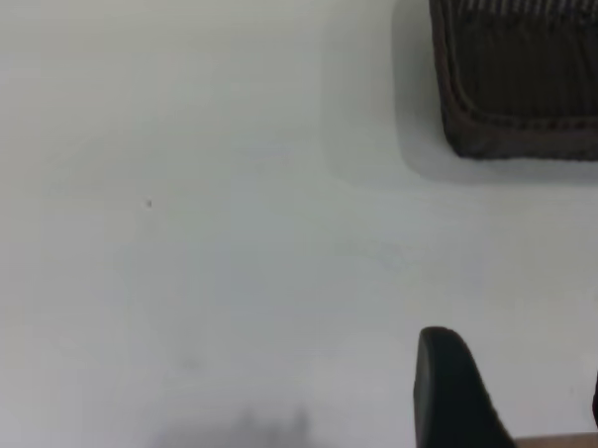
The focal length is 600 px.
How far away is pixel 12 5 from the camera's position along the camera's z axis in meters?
0.548

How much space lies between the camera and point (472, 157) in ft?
1.707

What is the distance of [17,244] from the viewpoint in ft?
1.580

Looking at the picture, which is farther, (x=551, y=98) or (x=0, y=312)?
(x=551, y=98)

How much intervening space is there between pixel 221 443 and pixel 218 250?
147 mm

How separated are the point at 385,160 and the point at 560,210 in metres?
0.152

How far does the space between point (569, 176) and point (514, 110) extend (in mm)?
75

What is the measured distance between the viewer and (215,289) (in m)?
0.478

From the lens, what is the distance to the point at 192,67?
538mm

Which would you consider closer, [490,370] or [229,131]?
[490,370]

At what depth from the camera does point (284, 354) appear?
46.5cm

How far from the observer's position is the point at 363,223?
19.74 inches

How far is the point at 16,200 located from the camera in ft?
1.617

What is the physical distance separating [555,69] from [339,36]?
193mm

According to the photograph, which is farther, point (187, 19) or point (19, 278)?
point (187, 19)

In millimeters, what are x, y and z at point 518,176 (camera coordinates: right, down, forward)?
(187, -41, 522)

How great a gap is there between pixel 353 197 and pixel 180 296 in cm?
16.3

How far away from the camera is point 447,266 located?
1.619 feet

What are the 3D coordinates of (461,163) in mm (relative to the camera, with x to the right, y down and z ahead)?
(140, -52, 523)

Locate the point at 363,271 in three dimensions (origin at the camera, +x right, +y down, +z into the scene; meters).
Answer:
(0.052, 0.038, 0.488)

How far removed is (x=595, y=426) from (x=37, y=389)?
419 millimetres
